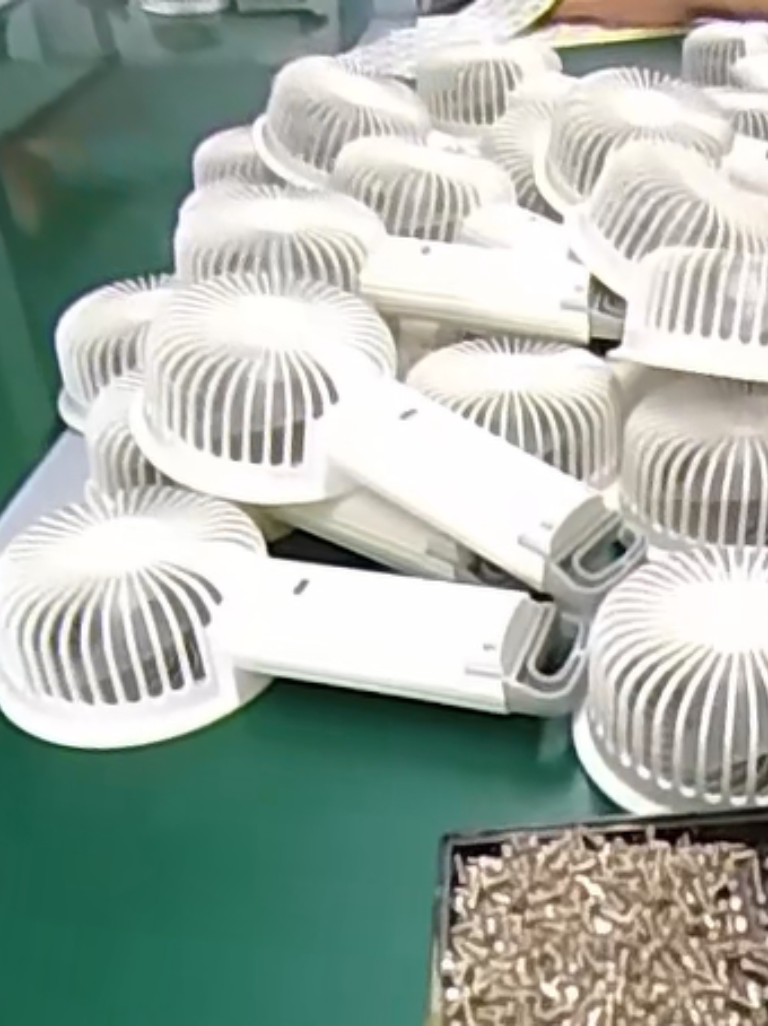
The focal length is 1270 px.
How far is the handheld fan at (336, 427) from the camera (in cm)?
41.4
